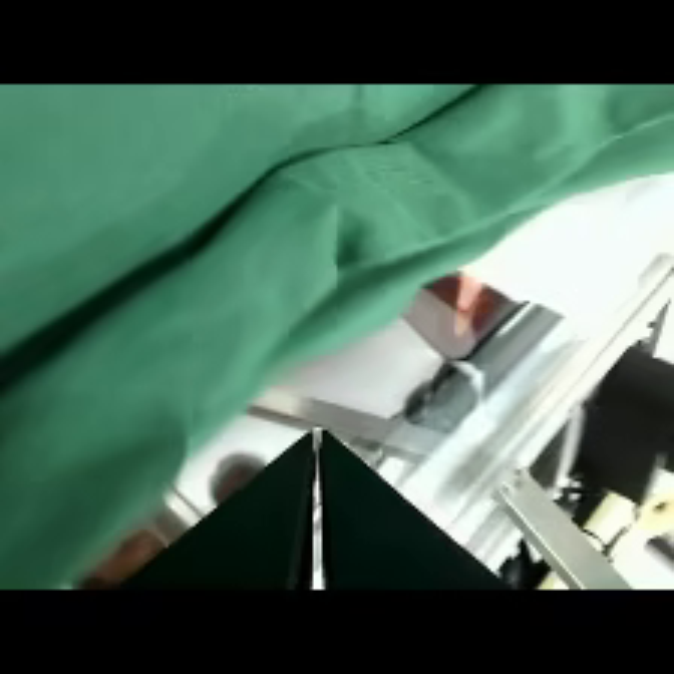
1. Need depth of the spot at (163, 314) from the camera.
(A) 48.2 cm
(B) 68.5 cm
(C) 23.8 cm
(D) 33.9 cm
C
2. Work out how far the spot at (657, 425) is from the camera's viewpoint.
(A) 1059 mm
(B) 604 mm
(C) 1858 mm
B
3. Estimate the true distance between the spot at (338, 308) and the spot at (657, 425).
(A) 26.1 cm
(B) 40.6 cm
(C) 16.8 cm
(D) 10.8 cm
B
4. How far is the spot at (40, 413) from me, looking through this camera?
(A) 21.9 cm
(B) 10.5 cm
A
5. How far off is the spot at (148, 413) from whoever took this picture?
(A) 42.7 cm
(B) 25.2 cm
B
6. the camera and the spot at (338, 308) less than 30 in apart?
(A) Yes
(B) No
A
